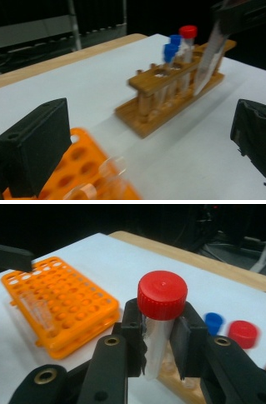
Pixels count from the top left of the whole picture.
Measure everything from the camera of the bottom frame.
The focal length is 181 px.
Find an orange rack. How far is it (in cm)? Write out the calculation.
Pixel: (66, 313)
Edges: (27, 321), (90, 281)
Apparent span = sqrt((90 - 27)^2 + (321 - 281)^2) = 75 px
True span: about 12.2 cm
Distance from the camera = focal length * true span / apparent span = 181 * 12.2 / 75 = 29.4 cm
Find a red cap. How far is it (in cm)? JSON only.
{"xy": [162, 292], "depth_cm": 7.4}
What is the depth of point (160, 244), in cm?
59.2
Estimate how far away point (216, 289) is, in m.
0.375
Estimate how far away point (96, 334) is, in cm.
28.6
